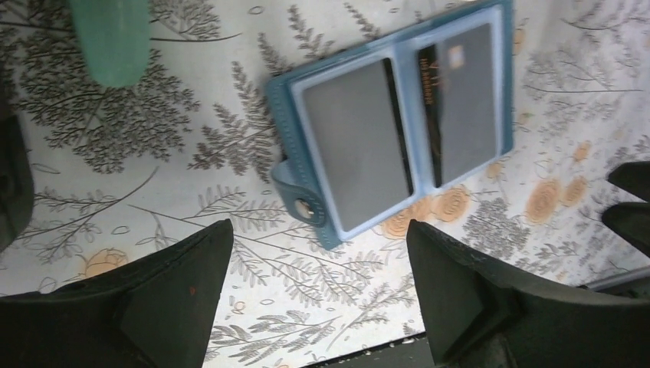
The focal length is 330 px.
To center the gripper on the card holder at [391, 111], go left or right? Right.
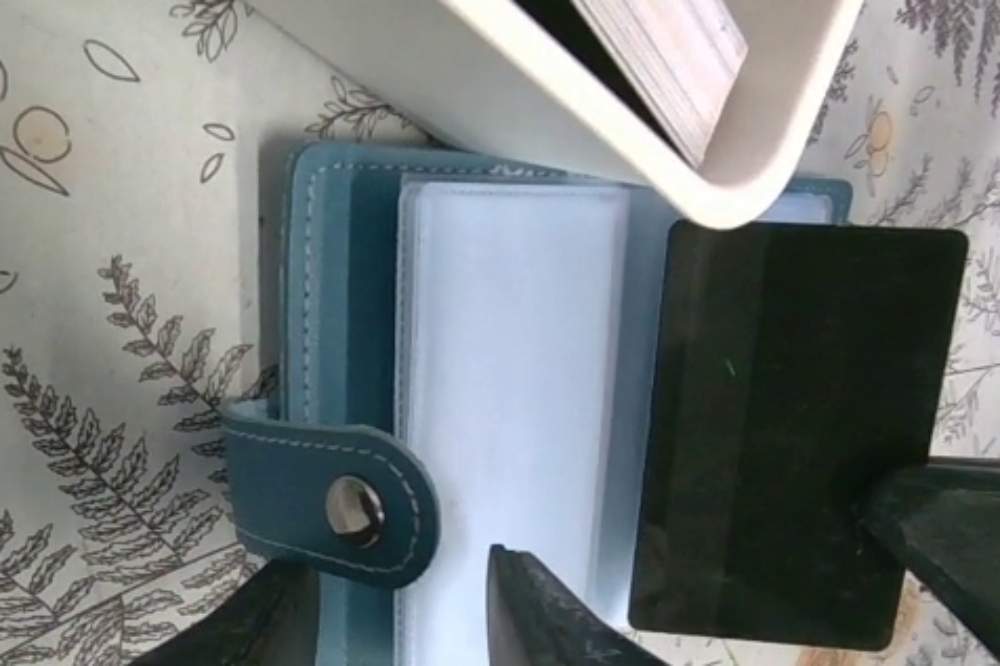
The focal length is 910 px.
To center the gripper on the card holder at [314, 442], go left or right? Left.
